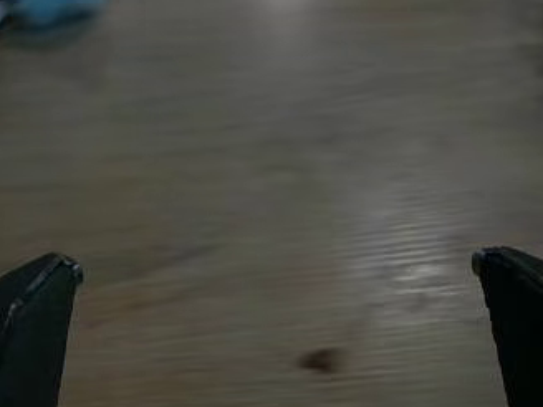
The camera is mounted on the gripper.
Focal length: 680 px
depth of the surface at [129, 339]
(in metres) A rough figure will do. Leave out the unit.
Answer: 0.21
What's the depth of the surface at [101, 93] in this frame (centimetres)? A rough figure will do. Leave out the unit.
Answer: 34
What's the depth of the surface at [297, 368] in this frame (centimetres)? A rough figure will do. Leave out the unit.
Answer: 21
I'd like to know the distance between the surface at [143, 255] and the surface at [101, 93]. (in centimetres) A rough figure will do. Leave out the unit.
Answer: 13
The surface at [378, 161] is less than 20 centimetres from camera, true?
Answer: no
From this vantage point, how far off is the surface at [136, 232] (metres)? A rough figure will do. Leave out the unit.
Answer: 0.25
